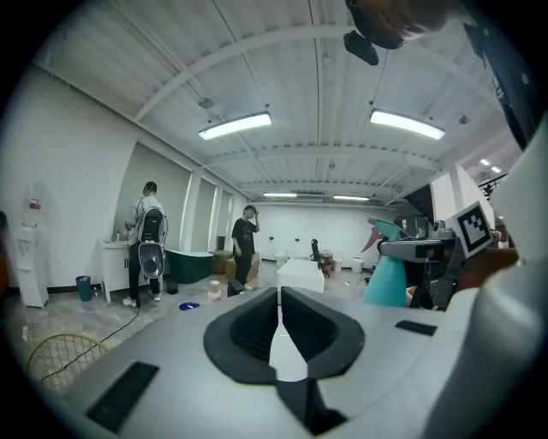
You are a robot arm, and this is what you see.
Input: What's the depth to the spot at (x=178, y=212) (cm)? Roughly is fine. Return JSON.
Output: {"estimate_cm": 248}
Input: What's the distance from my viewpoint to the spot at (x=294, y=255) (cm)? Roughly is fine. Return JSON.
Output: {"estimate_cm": 448}
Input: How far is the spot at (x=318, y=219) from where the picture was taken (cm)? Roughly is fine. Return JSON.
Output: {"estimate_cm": 441}
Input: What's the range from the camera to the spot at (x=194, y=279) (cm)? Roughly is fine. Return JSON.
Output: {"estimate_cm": 222}
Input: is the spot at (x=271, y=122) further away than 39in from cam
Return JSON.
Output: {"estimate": true}
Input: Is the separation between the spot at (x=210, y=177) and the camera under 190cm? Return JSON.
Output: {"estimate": false}
